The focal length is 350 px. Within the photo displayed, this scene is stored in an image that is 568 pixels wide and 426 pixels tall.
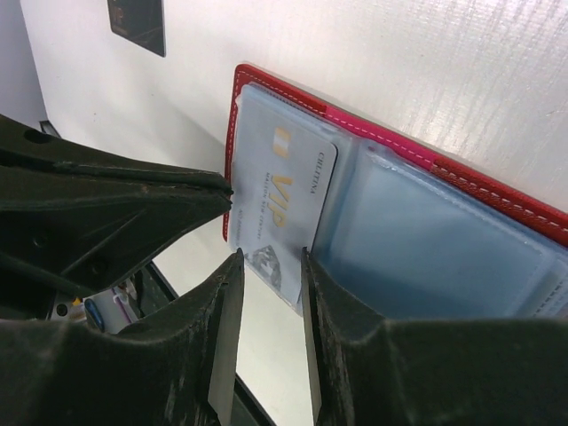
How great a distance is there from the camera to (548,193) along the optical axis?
0.087 metres

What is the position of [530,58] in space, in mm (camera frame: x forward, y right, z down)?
(82, 58, -37)

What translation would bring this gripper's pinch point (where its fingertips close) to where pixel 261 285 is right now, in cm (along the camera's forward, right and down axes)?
(5.7, -0.9, 2.2)

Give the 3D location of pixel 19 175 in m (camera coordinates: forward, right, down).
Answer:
(0.129, -0.100, -0.015)

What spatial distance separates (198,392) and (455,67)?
0.103 metres

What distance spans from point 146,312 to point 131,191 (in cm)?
32.6

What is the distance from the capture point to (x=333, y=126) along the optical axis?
4.90 inches

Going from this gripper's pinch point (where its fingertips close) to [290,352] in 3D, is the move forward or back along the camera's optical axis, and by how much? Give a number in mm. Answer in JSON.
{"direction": "forward", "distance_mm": 55}

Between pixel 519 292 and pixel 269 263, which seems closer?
pixel 519 292

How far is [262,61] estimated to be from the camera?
149mm

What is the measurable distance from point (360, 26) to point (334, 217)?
65 mm

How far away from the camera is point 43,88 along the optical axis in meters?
0.496

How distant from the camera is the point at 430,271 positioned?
4.21 inches

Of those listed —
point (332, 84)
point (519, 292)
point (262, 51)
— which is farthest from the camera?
point (262, 51)

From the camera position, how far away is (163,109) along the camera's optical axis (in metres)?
0.233

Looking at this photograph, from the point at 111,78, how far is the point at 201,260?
0.170 m

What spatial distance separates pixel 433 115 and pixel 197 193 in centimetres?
10.1

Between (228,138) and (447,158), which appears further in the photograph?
(228,138)

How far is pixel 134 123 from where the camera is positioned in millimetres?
278

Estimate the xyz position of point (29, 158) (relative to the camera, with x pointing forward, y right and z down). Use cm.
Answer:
(13.4, -10.0, -2.2)

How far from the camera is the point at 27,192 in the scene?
4.98 inches

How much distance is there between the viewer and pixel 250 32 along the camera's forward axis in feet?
0.489

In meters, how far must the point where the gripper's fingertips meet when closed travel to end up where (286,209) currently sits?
0.023

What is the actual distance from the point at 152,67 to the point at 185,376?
21.8 centimetres

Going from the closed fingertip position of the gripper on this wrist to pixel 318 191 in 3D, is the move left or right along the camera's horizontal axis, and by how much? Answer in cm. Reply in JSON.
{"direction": "right", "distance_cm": 1.8}

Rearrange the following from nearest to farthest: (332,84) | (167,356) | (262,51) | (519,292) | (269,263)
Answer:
(167,356)
(519,292)
(332,84)
(262,51)
(269,263)

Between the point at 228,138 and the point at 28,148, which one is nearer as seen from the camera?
the point at 28,148
